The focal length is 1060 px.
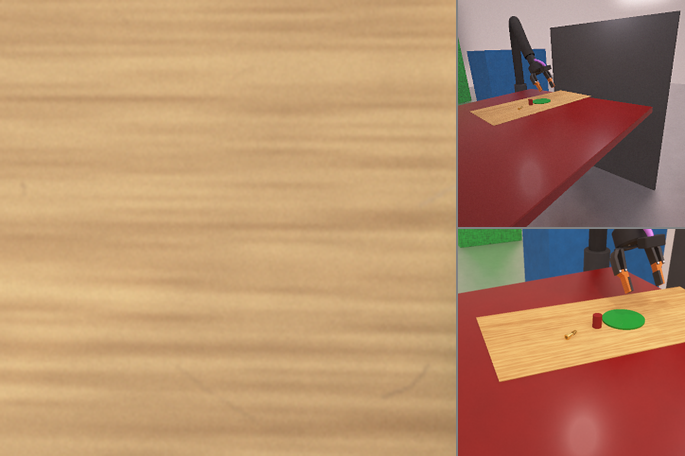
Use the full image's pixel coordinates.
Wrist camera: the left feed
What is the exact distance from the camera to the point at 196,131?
0.158 meters

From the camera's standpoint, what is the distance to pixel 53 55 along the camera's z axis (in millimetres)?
163

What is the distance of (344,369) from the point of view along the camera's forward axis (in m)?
0.146

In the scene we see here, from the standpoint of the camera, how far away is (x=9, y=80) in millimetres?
162
